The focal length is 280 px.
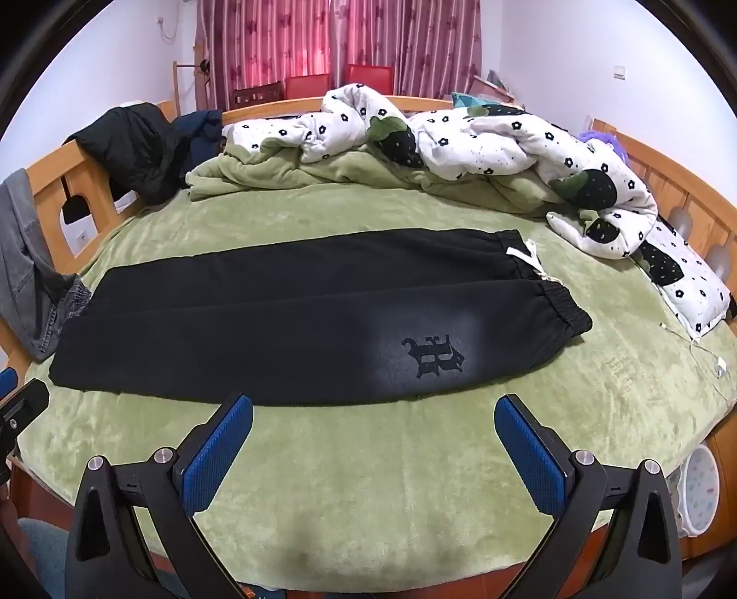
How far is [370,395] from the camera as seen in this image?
30.5cm

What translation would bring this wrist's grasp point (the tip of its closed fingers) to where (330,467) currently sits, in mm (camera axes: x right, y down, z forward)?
(-44, 116, 125)

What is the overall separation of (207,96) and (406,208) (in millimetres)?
2417

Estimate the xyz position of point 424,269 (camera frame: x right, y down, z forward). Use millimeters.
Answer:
(86, -75, 469)

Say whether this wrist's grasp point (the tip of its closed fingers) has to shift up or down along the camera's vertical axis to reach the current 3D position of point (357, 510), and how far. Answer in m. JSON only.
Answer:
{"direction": "down", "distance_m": 0.149}

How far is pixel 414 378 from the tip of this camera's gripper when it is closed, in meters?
0.193

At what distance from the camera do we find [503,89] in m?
1.465

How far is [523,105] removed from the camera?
4.906 ft

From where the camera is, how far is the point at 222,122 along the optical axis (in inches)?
32.44

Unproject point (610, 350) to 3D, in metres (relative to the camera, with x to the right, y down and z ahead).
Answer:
(0.399, 0.061, 0.353)

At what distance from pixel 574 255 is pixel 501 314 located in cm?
40.1

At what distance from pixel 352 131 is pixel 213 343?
0.678m

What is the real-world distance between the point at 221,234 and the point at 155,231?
28.7 cm

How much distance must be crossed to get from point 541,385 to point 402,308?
0.705ft

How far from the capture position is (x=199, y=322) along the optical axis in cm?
34.2

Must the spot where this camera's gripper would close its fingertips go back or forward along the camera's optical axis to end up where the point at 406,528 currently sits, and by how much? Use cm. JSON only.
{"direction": "forward", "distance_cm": 8.3}

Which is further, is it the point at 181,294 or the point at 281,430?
the point at 181,294

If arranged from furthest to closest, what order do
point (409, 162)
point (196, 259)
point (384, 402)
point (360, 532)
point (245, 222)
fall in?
1. point (409, 162)
2. point (245, 222)
3. point (196, 259)
4. point (384, 402)
5. point (360, 532)

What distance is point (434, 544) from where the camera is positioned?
0.199 metres

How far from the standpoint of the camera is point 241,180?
0.742 m

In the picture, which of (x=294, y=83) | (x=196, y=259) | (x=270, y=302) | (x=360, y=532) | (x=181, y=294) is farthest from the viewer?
(x=294, y=83)

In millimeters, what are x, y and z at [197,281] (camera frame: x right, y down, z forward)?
(-326, -62, 455)

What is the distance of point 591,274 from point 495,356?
1.370 ft

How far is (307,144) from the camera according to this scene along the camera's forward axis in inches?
27.44

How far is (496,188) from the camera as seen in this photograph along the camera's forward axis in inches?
26.57

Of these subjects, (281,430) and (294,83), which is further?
(294,83)
